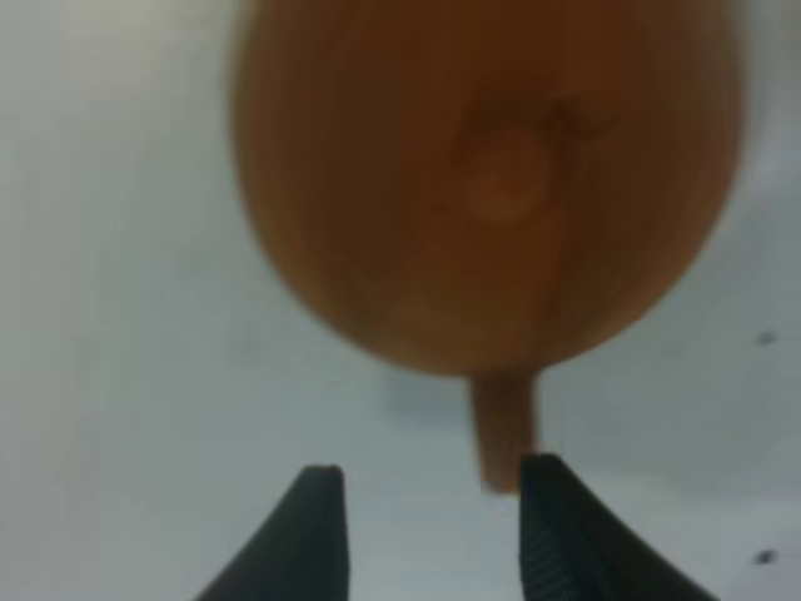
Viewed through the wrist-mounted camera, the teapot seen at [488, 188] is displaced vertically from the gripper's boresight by 2.9 cm up.
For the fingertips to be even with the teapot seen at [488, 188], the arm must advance 7.8 cm.
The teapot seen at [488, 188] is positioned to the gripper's right.
